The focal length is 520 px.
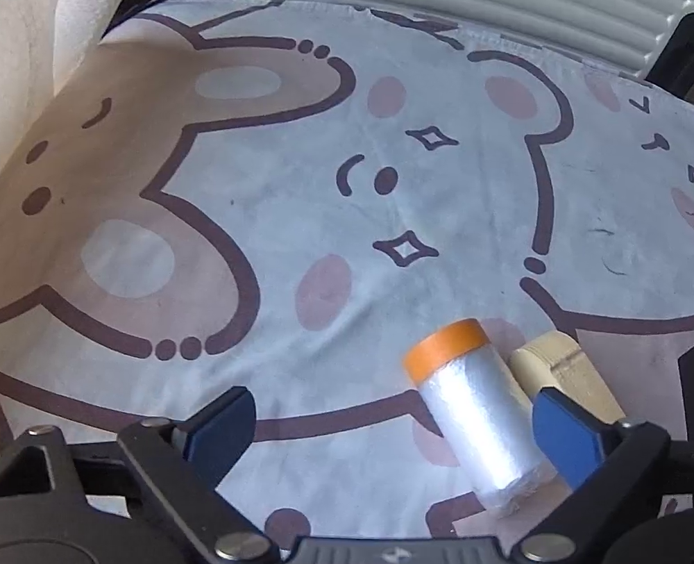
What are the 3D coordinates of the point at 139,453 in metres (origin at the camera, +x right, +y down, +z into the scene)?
(-0.038, 0.031, 0.086)

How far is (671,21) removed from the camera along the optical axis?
1.244ft

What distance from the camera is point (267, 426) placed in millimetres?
249

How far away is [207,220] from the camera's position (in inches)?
12.15

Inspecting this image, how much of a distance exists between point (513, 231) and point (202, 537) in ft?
0.983

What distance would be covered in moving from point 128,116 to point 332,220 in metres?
0.185

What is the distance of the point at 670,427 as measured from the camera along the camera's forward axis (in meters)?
0.262

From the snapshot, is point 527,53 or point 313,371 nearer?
point 313,371

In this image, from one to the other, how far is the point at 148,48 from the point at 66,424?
317mm

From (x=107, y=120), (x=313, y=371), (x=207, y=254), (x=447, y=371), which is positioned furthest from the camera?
(x=107, y=120)

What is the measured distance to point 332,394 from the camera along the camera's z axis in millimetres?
260

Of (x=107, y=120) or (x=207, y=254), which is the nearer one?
(x=207, y=254)

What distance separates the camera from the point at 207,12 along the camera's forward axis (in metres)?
0.420

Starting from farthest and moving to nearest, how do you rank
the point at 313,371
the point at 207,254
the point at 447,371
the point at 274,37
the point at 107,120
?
the point at 274,37, the point at 107,120, the point at 207,254, the point at 313,371, the point at 447,371

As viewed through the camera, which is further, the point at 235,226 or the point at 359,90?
the point at 359,90

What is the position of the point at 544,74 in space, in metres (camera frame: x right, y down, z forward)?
(0.174, -0.187, 0.415)

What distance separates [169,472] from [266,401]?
0.178 metres

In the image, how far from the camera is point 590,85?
41.7 cm

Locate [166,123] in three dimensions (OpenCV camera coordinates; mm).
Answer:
(-133, -114, 351)

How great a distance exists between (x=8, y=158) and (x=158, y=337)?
211 millimetres

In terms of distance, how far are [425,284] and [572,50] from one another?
0.323 metres

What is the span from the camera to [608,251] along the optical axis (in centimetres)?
32.6

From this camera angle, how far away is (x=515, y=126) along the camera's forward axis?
1.249ft
